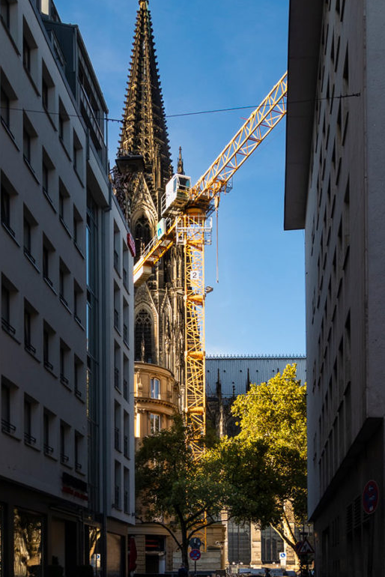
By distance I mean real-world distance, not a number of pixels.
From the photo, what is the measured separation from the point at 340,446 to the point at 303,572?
97.8 feet

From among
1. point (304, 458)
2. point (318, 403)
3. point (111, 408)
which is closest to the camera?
point (318, 403)

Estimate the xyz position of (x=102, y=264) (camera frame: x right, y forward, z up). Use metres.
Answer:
(-3.67, 43.98, 0.97)

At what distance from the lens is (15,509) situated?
27.8 m

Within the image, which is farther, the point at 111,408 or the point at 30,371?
the point at 111,408

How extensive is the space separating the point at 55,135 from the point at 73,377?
826cm

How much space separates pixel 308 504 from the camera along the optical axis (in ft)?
166

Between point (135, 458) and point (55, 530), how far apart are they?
34933 millimetres

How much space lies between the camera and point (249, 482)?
68.9m

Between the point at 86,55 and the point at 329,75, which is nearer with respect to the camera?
the point at 329,75

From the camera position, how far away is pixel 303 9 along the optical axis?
3124 centimetres

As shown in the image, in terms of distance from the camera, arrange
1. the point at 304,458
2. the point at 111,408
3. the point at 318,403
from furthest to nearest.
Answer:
the point at 304,458, the point at 111,408, the point at 318,403

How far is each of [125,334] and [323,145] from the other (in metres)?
21.9

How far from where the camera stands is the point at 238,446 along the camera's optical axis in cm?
7057

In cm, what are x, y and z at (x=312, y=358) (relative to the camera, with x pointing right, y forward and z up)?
(482, 4311, -281)

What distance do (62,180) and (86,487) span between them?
35.9 feet

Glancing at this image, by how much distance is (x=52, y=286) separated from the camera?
32.5 metres

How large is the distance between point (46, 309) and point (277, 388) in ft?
153

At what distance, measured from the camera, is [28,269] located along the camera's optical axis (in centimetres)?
2914

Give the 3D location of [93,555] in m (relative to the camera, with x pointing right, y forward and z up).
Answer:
(-3.81, 41.16, -10.24)

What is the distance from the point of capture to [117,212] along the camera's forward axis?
48.6 meters

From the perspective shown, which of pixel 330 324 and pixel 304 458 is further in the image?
pixel 304 458

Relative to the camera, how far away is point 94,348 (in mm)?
42075
